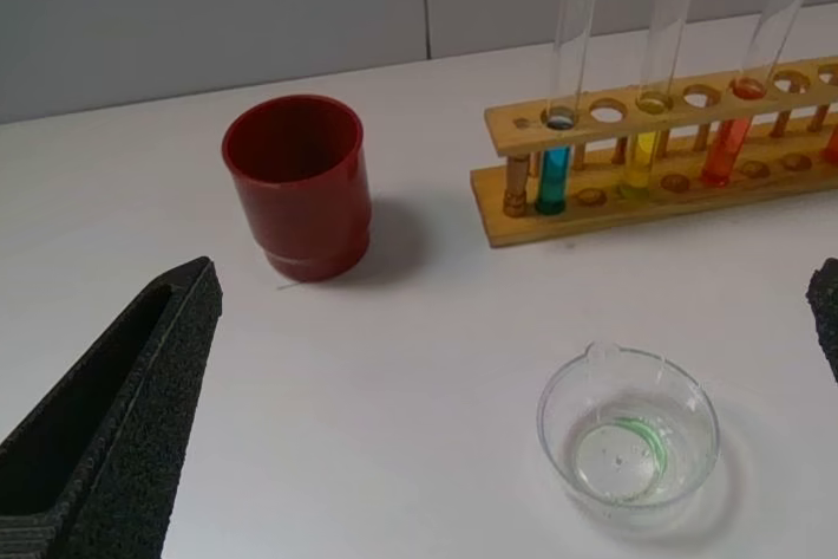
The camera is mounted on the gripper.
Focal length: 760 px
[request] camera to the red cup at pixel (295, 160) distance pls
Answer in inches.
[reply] About 19.4 inches.
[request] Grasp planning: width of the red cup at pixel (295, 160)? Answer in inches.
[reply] roughly 2.9 inches
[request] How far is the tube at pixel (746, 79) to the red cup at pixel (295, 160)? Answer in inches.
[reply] My estimate is 11.1 inches.
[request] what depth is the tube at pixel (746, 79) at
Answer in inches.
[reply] Around 17.7 inches.
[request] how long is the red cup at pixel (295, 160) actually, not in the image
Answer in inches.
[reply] Maybe 4.4 inches.
